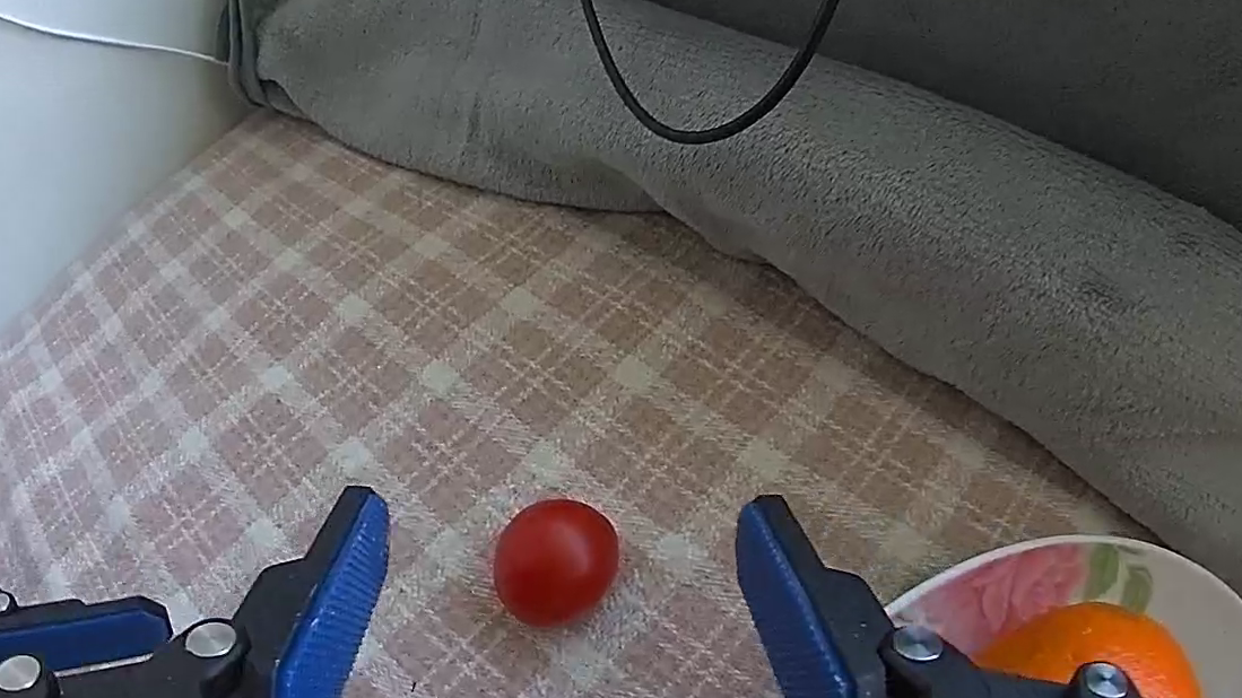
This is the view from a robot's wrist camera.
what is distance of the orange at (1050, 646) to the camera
10.0 centimeters, roughly.
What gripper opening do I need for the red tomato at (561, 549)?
Best guess: 3.1 centimeters.
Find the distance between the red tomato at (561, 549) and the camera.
16.2 centimeters from the camera.
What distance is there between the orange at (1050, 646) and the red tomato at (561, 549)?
Estimated: 11.4 centimeters.
